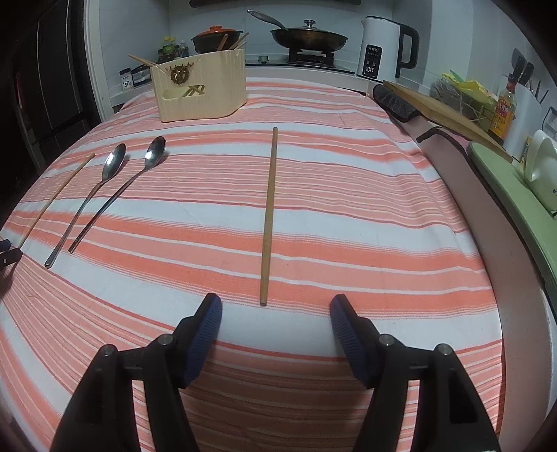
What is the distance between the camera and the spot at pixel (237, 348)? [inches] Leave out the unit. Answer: 4.1
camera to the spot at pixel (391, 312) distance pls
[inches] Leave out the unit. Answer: 4.5
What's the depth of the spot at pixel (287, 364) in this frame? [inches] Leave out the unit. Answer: 3.9
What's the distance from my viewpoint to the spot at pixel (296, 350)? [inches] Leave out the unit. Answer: 4.1
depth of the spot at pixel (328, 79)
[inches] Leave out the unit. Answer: 19.8
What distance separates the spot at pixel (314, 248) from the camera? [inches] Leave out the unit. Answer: 5.8
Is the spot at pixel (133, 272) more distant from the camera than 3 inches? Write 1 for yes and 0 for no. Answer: 1
